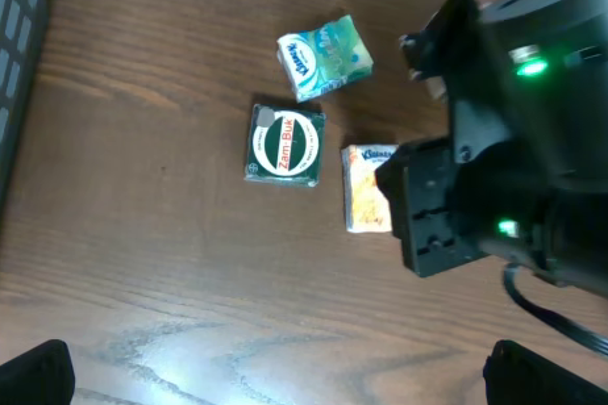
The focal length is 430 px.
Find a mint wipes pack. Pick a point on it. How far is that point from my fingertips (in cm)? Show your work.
Where the fingertips would meet: pixel (271, 366), depth ~ 9.5 cm
Mint wipes pack: pixel (323, 55), depth ~ 35.8 cm
Forward = object depth - fingertip depth = 35.8 - 9.5 = 26.3 cm
Right of the fingertips ~ 4.1 cm
Down from the fingertips ~ -16.7 cm
Distance = sqrt(forward**2 + right**2 + down**2) = sqrt(26.3**2 + 4.1**2 + (-16.7)**2) = 31.4 cm
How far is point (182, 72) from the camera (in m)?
0.38
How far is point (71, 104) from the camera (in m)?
0.37
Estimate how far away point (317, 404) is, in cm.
37.3
